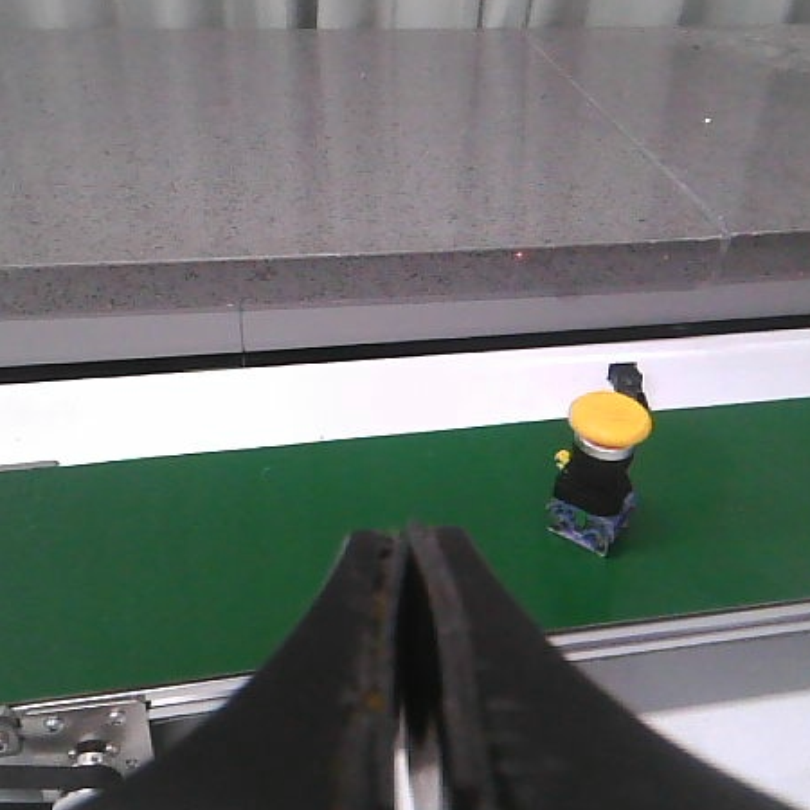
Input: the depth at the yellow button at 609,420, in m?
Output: 0.404 m
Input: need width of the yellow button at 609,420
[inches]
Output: 1.4 in
